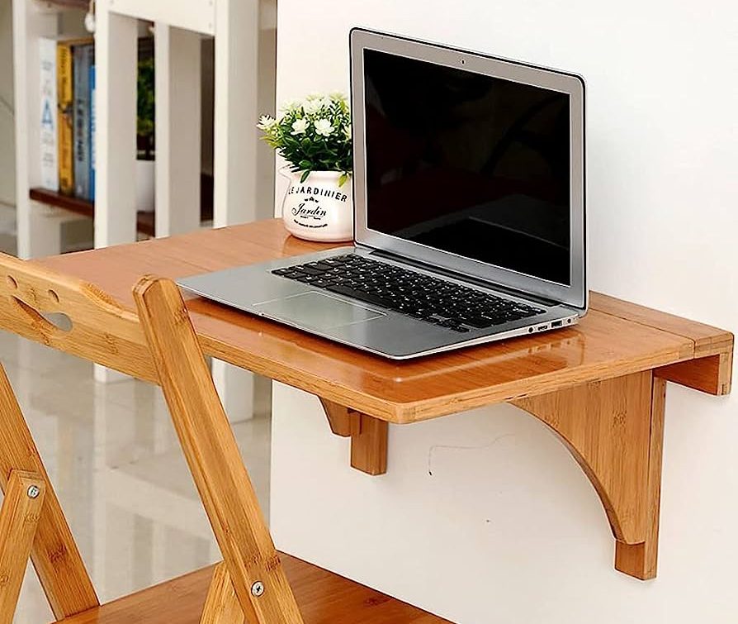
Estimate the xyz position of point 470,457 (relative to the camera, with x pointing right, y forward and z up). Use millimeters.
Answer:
(109, 2221, -157)

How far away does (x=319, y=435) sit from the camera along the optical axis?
245 centimetres

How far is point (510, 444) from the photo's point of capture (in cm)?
215

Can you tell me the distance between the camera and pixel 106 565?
3.08m

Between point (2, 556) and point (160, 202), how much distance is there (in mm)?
2316

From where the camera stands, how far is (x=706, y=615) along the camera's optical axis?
76.3 inches

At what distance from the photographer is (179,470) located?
3554 millimetres

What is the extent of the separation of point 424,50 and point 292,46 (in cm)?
47

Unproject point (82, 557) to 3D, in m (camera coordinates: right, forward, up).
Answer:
(-0.43, 3.11, -0.37)

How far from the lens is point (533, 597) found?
2167mm

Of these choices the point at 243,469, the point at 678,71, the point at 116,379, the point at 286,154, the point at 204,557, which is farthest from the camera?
the point at 116,379

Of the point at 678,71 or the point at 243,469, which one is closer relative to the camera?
the point at 243,469

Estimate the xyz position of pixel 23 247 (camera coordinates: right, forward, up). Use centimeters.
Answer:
(-76, 452, 14)

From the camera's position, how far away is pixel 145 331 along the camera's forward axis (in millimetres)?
1423

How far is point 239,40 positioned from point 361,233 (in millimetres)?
1519

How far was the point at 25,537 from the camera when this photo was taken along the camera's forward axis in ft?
5.73

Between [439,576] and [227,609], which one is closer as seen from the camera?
[227,609]

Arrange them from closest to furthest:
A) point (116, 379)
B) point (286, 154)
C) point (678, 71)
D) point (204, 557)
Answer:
point (678, 71) < point (286, 154) < point (204, 557) < point (116, 379)

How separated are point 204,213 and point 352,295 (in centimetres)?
254

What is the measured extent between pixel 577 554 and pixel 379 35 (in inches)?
22.1

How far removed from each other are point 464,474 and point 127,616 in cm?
53

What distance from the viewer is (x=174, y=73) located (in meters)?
3.92

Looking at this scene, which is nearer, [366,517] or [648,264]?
[648,264]
